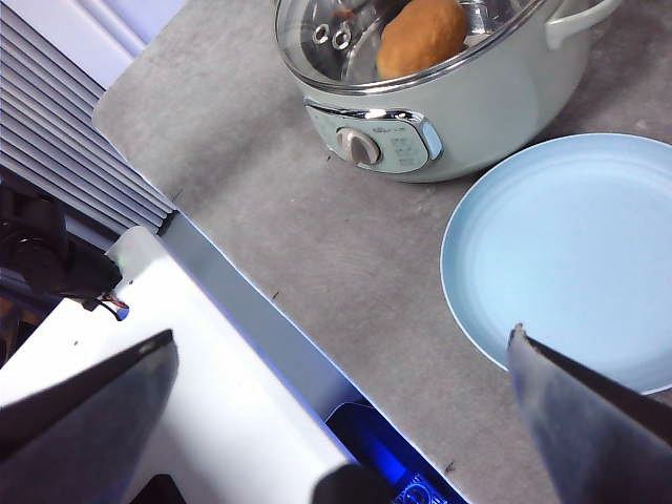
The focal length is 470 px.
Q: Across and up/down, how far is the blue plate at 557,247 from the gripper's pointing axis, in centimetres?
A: 16.2 right, then 5.6 down
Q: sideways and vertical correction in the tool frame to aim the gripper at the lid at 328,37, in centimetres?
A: 1.4 left, then 9.7 up
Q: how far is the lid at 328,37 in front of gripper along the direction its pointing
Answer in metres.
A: 0.358
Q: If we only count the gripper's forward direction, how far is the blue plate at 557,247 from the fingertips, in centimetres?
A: 22.1
